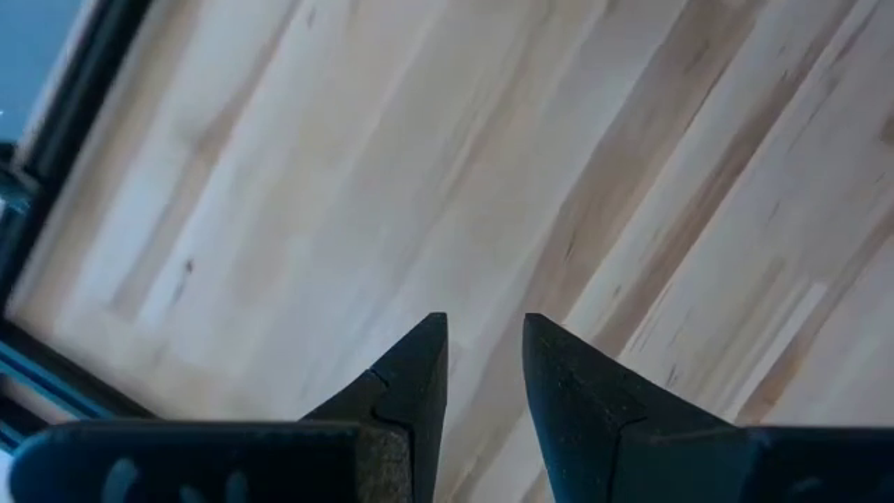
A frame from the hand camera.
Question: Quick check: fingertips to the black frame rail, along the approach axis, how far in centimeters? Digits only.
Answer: 18.9

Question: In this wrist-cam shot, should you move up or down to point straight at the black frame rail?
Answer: down

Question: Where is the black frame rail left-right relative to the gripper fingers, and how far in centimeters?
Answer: 32.1 to the left

